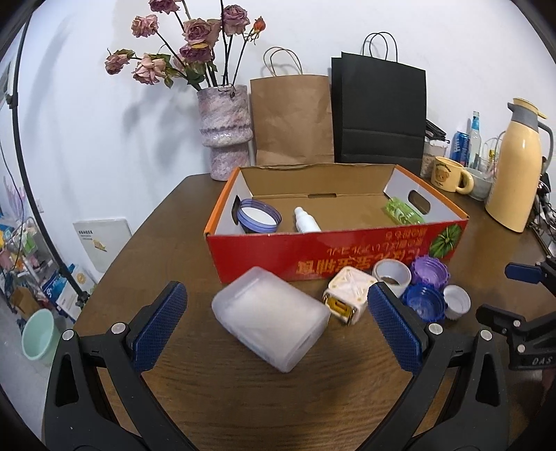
Q1. Taking the frosted plastic box located at [271, 321] as the closer one, how much farther is the point at [158, 261]? In m, please.
A1. about 0.12 metres

Q2. Taking the point at [195, 369] as the closer one, how much farther is the point at [354, 243]? In m, please.
A2. about 0.06 metres

Q3. Taking the point at [112, 304] as the closer one, how much farther is the point at [154, 236]? In m, please.
A3. about 0.13 metres

Q4. Taking the point at [387, 276] as the closer one, how much farther is the point at [300, 71]? In m, please.
A4. about 0.25 metres

Q5. Work out how far the white cube located at [348, 298] is from the camera's viewpoint. In m, please.
A5. about 0.17 metres

Q6. What distance separates the frosted plastic box located at [271, 321] from the point at [387, 276]? In m, please.
A6. about 0.15 metres

